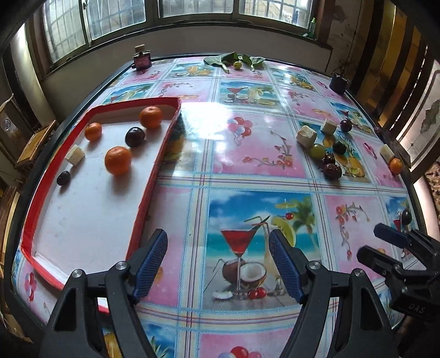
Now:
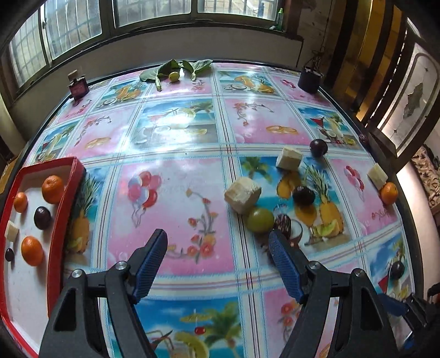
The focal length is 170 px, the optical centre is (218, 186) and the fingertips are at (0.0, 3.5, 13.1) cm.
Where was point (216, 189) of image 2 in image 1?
[288, 134]
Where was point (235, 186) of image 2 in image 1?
[304, 128]
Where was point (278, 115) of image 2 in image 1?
[317, 104]
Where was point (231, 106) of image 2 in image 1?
[286, 93]
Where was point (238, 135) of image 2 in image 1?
[295, 109]
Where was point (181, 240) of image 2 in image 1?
[272, 156]
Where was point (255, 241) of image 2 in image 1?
[314, 165]
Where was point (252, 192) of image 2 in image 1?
[314, 133]
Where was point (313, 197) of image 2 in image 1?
[344, 150]
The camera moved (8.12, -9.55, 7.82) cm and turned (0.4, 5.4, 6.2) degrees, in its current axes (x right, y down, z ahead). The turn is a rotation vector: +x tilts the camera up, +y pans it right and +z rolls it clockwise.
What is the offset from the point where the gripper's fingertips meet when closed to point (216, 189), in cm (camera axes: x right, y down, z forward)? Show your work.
Same point in image 1: (288, 134)
Lens distortion: too large to triangulate
Estimated depth ≈ 17.9 cm
Right of the camera = (x - centre x) × depth / focal length = (216 - 218) × 17.9 / 170 = -0.2 cm
Down from the camera = (y - centre y) × depth / focal length = (189 - 186) × 17.9 / 170 = 0.3 cm
Offset = (right, down, depth) - fingertips = (-0.2, 0.3, 17.9) - (0.0, 3.5, 13.1) = (-0.2, -3.2, 4.8) cm
Is that point where the fingertips would close? no
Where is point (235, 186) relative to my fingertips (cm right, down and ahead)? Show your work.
Same point in image 1: (304, 128)
Lens distortion: too large to triangulate
Estimated depth ≈ 15.0 cm
Right of the camera = (x - centre x) × depth / focal length = (235 - 218) × 15.0 / 170 = 1.5 cm
Down from the camera = (y - centre y) × depth / focal length = (186 - 186) × 15.0 / 170 = 0.0 cm
Offset = (right, down, depth) - fingertips = (1.5, 0.0, 15.0) - (0.0, 3.5, 13.1) = (1.5, -3.5, 1.9) cm
Is that point where the fingertips would close? no
